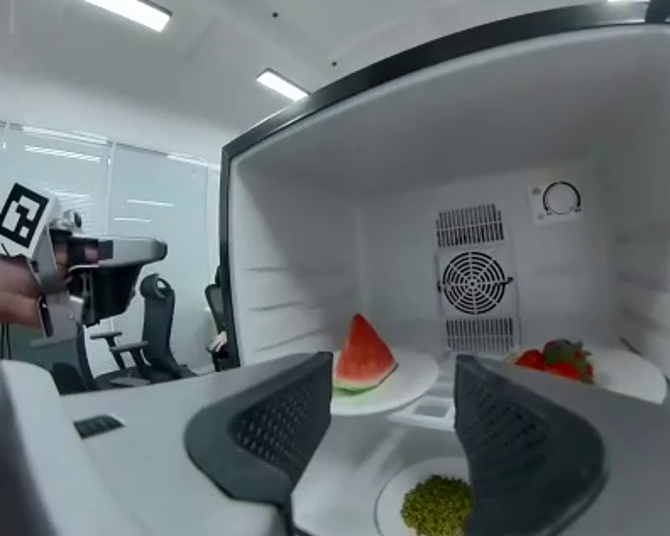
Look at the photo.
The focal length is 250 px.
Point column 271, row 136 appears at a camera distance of 22 centimetres.
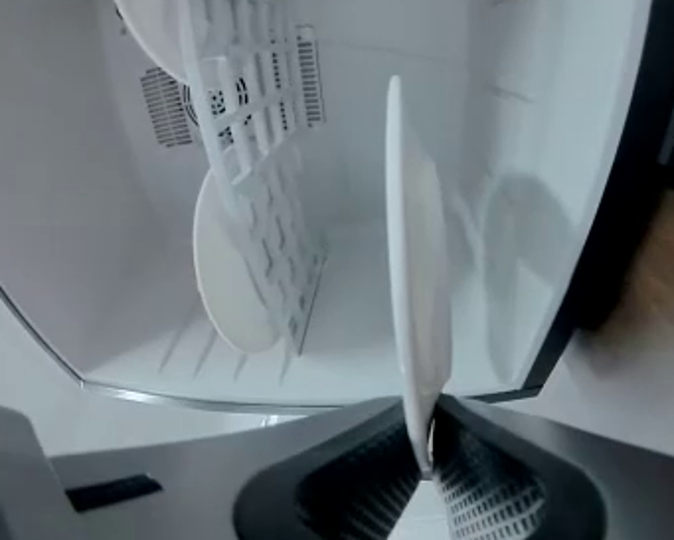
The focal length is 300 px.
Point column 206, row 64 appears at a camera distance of 13 centimetres.
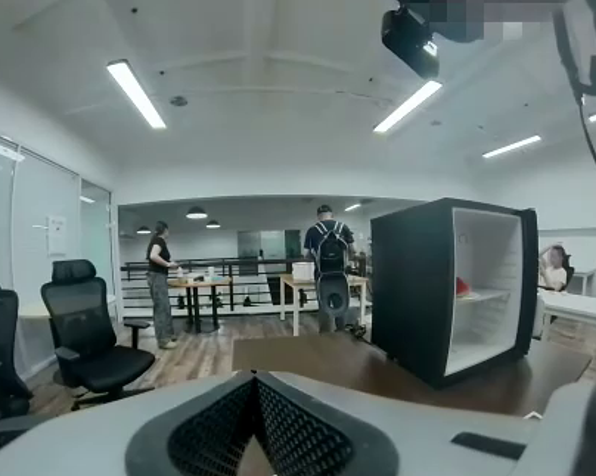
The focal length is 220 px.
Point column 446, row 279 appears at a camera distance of 52 centimetres.
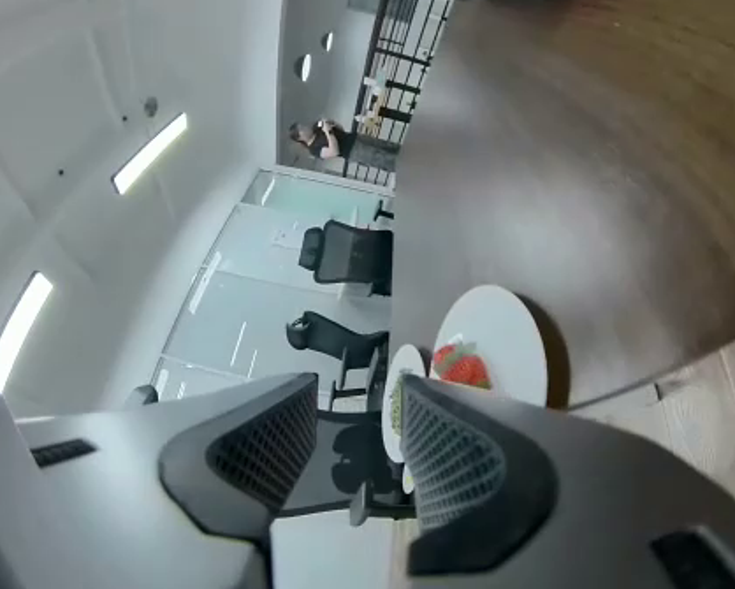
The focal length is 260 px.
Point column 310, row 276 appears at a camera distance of 312 centimetres.
